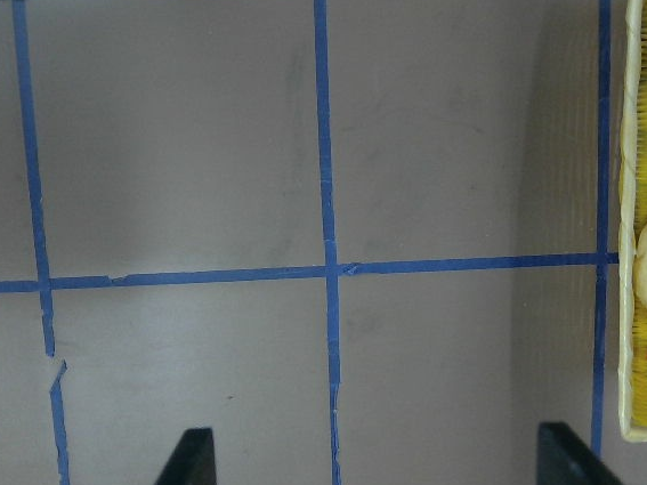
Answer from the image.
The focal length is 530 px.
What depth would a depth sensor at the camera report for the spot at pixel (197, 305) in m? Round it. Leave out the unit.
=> 0.46
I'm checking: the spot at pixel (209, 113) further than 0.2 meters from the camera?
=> yep
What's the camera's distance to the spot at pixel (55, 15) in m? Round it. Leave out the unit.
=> 0.43
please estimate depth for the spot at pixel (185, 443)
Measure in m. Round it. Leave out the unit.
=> 0.14
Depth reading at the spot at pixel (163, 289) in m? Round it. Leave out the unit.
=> 0.46
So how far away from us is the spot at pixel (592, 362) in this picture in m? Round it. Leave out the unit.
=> 0.47
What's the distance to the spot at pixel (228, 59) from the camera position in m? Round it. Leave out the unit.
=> 0.44
